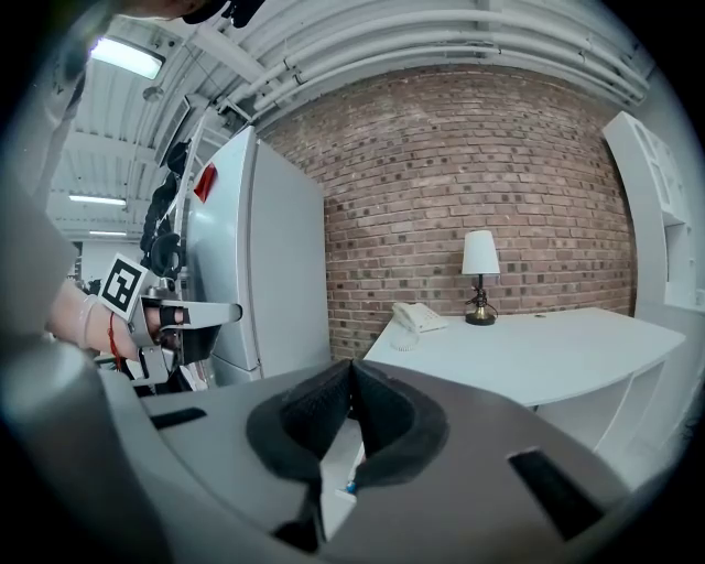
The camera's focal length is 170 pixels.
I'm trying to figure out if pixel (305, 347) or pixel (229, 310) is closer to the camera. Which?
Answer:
pixel (229, 310)
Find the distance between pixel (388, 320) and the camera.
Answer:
about 86.3 cm
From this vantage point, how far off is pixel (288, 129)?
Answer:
about 108.7 cm
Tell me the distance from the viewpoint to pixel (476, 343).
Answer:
about 42.7 cm
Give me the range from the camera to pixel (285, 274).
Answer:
about 62.7 cm
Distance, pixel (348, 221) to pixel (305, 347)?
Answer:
about 70.5 cm
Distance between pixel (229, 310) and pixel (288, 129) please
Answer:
about 164.8 cm
